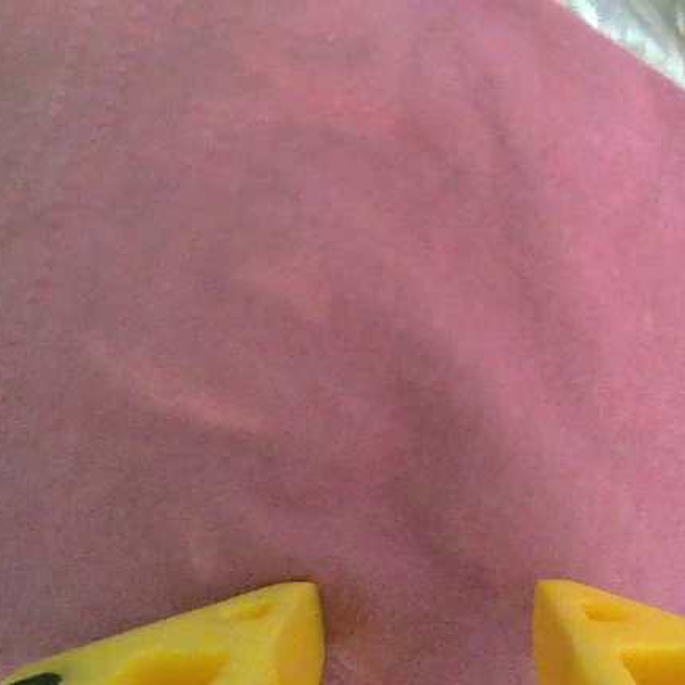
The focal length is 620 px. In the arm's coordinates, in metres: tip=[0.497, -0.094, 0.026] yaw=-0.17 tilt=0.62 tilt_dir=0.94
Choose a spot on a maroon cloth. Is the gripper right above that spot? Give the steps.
Maroon cloth: at (401, 305)
Going straight down, the gripper lands at: (412, 605)
Gap right in the picture ≈ -0.002 m
Gap up in the picture ≈ 0.048 m
Picture right, in the arm's axes = (cos(yaw), sin(yaw)) = (cos(-0.17), sin(-0.17)) = (0.986, -0.169)
Picture up, in the arm's axes = (-sin(yaw), cos(yaw)) = (0.169, 0.986)
Move = gap right * picture right + gap up * picture up = -0.002 * (0.986, -0.169) + 0.048 * (0.169, 0.986) = (0.006, 0.048) m
New position = tip + move = (0.497, -0.094) + (0.006, 0.048) = (0.503, -0.046) m
Distance to move = sqrt(0.006^2 + 0.048^2) = 0.048 m
Lined up (within 0.02 m)? 0.048 >= 0.02, so no
